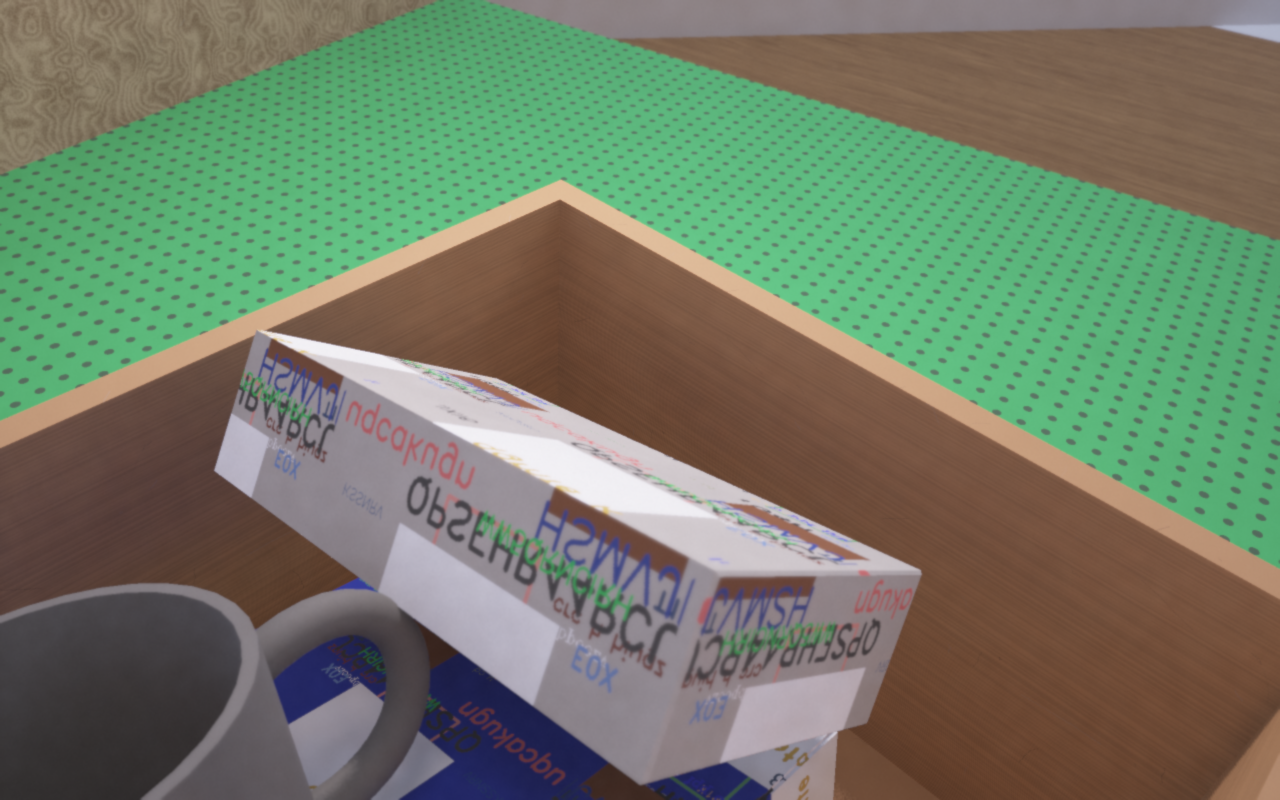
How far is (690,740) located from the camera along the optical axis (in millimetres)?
187

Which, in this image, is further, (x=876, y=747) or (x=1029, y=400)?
(x=1029, y=400)

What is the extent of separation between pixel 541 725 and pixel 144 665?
107 millimetres

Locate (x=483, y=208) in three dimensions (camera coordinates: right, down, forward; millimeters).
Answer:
(-109, -134, 709)

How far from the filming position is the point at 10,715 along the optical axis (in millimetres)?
209

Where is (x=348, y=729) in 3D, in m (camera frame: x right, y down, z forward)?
(-0.081, 0.091, 0.282)

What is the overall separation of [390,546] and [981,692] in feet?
0.719

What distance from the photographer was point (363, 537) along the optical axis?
23.6 centimetres

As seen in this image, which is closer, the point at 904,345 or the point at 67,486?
the point at 67,486

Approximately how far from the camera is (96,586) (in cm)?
31.4

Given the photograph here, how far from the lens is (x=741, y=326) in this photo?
0.348 meters

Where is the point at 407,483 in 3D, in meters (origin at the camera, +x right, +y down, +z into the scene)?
(-0.052, 0.019, 0.229)

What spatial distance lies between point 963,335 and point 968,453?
34.5 centimetres

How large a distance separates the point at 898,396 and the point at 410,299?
168 mm

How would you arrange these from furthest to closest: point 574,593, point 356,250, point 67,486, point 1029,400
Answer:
point 356,250 > point 1029,400 > point 67,486 > point 574,593

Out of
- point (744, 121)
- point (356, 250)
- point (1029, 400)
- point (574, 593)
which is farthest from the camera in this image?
point (744, 121)

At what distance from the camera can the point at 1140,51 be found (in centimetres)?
360.9

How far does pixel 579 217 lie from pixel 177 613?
0.221m

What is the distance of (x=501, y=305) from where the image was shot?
0.392m

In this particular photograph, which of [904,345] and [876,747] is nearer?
[876,747]

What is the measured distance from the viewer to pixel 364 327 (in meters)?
0.344

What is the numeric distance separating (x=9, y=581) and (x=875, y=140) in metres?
0.707

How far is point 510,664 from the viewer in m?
0.203
